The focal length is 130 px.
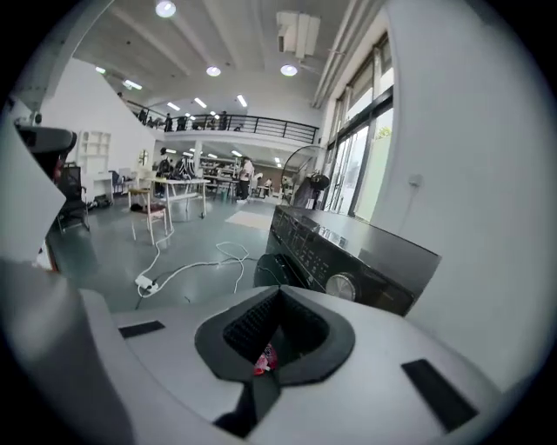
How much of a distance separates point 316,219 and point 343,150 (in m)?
3.24

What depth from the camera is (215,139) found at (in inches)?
201.65

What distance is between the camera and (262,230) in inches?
101.31

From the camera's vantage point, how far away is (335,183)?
3.03 meters

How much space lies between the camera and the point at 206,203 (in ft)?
12.07

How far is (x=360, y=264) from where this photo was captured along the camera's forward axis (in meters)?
0.20

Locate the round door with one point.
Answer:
(271, 268)

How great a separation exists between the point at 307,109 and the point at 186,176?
5.76 m

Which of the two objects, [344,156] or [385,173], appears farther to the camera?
[344,156]

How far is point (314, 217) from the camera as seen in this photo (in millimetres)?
498

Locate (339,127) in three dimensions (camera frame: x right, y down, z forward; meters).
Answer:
(1.781, -2.826, 3.246)

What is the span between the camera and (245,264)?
4.781ft

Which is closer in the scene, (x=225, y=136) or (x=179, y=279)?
(x=179, y=279)

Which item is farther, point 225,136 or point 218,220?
point 225,136

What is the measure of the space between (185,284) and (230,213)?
7.956 ft

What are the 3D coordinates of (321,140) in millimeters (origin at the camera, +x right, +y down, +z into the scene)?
(1457, -2875, 4112)

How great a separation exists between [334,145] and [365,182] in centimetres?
224.3

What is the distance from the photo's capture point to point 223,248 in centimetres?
168.1
